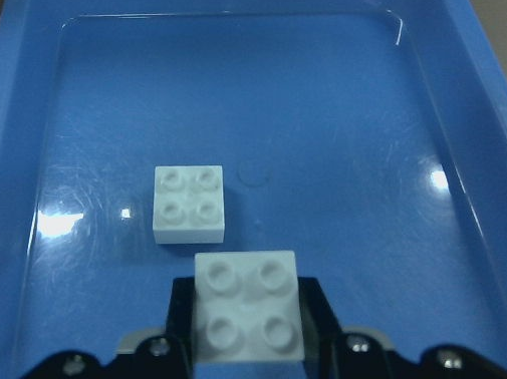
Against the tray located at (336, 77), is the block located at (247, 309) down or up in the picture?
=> down
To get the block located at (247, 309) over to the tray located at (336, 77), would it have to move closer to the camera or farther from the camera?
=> farther
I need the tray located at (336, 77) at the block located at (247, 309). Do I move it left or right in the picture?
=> left
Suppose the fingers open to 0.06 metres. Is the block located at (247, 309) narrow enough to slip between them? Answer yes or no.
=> yes
